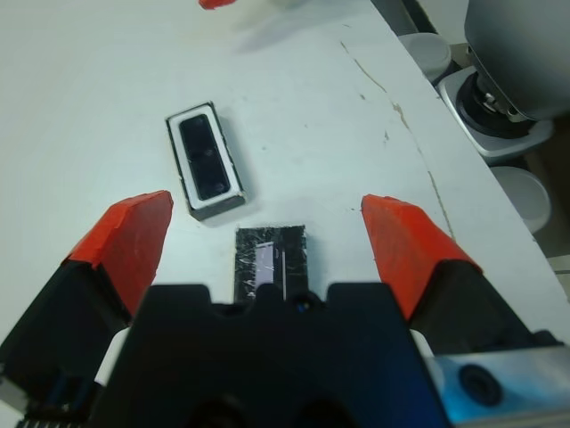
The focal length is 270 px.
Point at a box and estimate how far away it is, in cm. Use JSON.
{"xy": [233, 190], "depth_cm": 23.5}
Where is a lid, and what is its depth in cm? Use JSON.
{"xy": [272, 263], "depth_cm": 21.5}
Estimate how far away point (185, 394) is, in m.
0.042
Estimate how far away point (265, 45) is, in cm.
31.2
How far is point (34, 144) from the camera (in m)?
0.305
